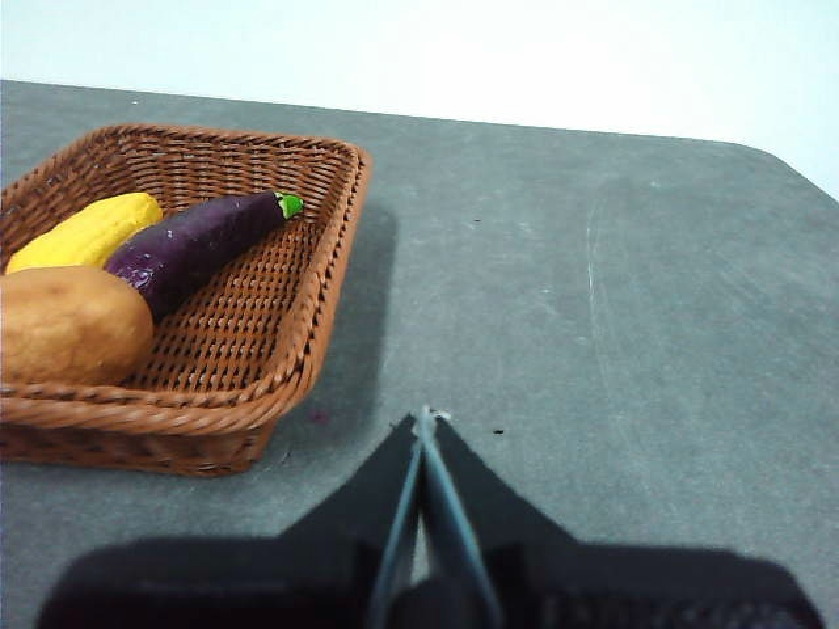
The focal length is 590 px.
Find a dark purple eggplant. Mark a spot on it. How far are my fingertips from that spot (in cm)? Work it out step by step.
Where the fingertips would meet: pixel (434, 454), depth ≈ 12.3 cm
Dark purple eggplant: pixel (195, 244), depth ≈ 32.9 cm
Ahead = object depth − fingertip depth = 32.9 − 12.3 = 20.6 cm
Right of the fingertips ≈ -13.1 cm
Down from the fingertips ≈ -6.8 cm
Total distance = √(ahead² + right² + down²) = √(20.6² + (-13.1)² + (-6.8)²) = 25.3 cm
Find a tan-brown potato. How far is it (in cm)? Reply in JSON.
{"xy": [66, 324], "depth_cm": 23.9}
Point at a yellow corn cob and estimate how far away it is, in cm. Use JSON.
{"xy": [85, 231], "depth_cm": 31.9}
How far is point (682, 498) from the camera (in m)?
0.272
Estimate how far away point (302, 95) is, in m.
0.701
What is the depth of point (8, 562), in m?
0.218
